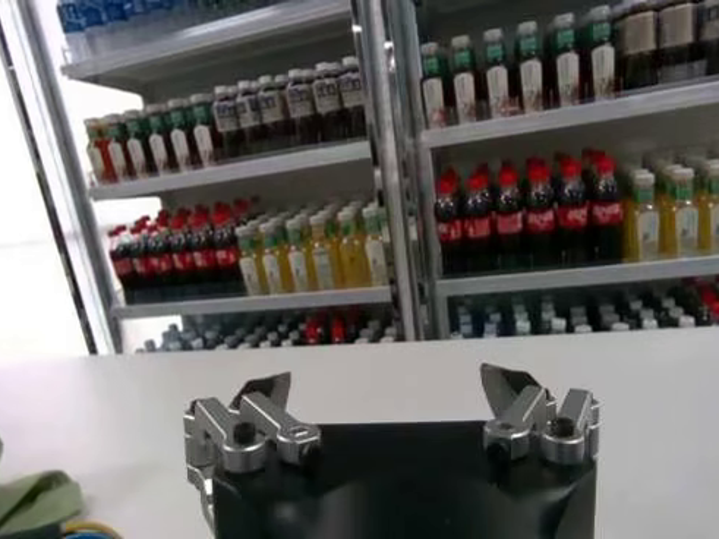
Q: Which one is closer to the lens, the spot at 472,378 or the spot at 486,186, in this image?
A: the spot at 486,186
B: the spot at 472,378
A: B
Q: I want to know how far the spot at 687,211 is from the camera.
A: 19.9 in
B: 39.3 in
A: B
Q: Please verify whether the lens is less than 65 in from the spot at 510,325.
A: No
B: Yes
A: B
Q: Estimate the camera's range to the spot at 382,142.
A: 178.6 in
B: 19.7 in
C: 41.0 in
D: 85.6 in
A: C
